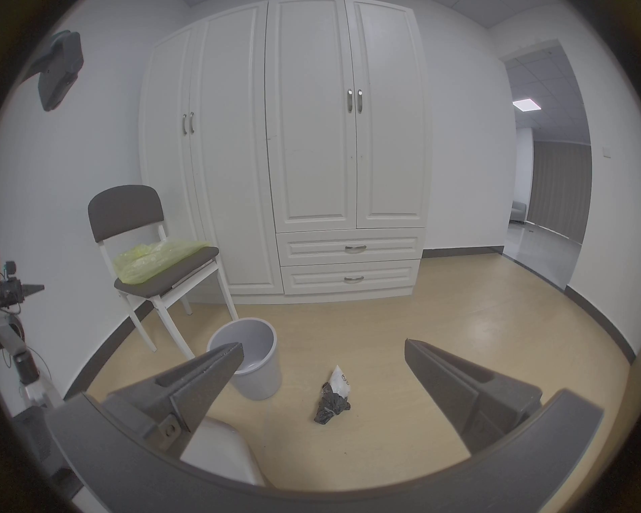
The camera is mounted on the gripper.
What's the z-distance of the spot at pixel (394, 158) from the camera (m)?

0.717 m.

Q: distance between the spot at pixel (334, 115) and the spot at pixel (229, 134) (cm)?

48.4 cm.

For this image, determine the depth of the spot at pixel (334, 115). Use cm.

63.6 cm.

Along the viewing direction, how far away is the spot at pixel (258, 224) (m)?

0.821 m.

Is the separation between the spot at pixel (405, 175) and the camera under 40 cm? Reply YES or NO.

NO.

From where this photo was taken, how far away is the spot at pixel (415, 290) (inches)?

42.8 in.

